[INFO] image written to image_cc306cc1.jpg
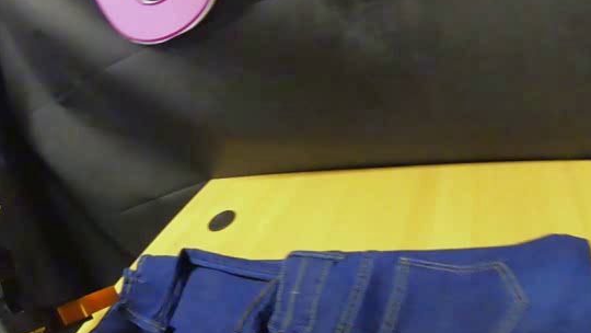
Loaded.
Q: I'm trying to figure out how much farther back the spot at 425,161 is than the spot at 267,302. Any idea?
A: The spot at 425,161 is 18.8 centimetres farther back.
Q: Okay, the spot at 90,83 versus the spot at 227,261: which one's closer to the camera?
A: The spot at 227,261 is in front.
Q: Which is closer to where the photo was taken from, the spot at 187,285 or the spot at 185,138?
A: Going with the spot at 187,285.
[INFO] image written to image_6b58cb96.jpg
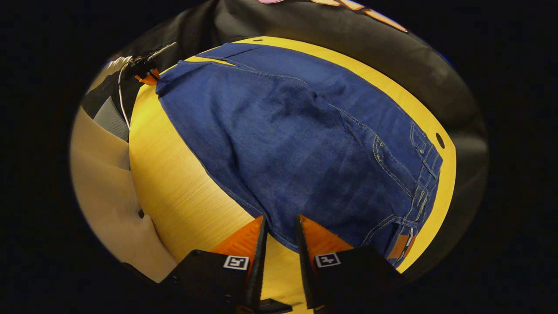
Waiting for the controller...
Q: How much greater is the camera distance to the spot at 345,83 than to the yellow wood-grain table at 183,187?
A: Approximately 4.6 centimetres.
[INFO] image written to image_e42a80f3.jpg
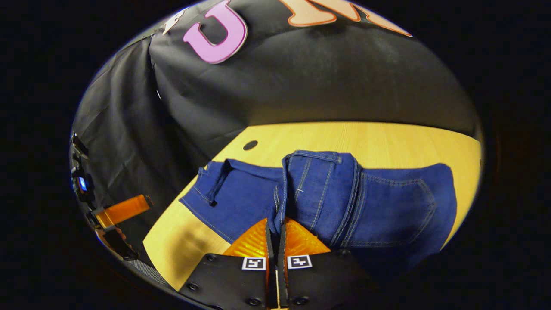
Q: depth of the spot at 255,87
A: Roughly 32.0 centimetres.
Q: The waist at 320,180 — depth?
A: Roughly 16.7 centimetres from the viewpoint.
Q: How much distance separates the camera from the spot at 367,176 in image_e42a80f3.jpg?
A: Maybe 16.8 centimetres.
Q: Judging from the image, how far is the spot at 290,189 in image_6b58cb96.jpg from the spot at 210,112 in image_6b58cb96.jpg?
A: Estimated: 17.8 centimetres.
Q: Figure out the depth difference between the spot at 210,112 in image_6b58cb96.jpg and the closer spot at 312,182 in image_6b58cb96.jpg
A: The spot at 210,112 in image_6b58cb96.jpg sits 3.7 centimetres further back.
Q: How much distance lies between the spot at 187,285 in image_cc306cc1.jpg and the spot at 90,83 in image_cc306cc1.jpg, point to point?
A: They're about 54.2 centimetres apart.
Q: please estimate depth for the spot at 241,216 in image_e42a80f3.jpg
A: I'd estimate 21.0 centimetres.
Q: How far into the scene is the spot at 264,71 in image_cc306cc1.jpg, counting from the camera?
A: Close to 53.3 centimetres.
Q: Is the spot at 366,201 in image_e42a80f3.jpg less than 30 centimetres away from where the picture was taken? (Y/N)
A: Y
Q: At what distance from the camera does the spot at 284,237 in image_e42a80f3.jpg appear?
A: It's 9.5 centimetres away.
